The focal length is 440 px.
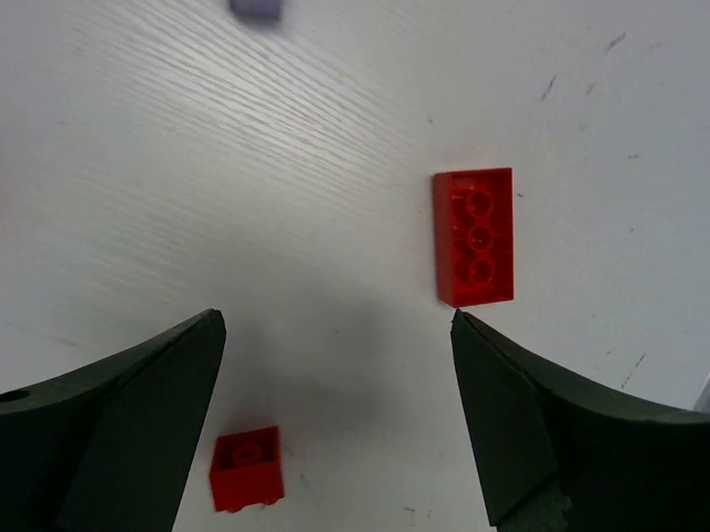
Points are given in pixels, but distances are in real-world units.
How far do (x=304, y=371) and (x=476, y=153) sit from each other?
0.460ft

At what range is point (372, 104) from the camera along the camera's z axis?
0.204m

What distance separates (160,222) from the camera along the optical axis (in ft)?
0.640

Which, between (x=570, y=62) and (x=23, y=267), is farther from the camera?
(x=570, y=62)

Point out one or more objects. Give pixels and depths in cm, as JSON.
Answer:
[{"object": "long red brick", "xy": [475, 236], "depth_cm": 20.7}]

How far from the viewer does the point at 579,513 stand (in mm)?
71

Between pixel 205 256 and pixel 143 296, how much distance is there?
0.034 metres

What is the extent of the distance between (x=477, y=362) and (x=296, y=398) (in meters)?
0.126

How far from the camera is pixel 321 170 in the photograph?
205 mm

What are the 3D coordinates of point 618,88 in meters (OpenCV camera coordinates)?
(0.139, -0.097, 0.227)

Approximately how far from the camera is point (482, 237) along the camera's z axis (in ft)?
0.678

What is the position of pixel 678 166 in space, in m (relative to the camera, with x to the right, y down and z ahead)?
(0.182, -0.060, 0.242)

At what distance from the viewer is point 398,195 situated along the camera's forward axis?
21.4 cm

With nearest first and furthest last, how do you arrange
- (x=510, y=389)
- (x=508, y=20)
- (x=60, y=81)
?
(x=510, y=389) → (x=60, y=81) → (x=508, y=20)

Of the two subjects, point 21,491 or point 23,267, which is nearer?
point 21,491

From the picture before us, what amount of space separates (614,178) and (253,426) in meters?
0.233

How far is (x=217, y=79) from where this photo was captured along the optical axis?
18.9 centimetres

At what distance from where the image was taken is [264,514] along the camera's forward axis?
0.231 metres
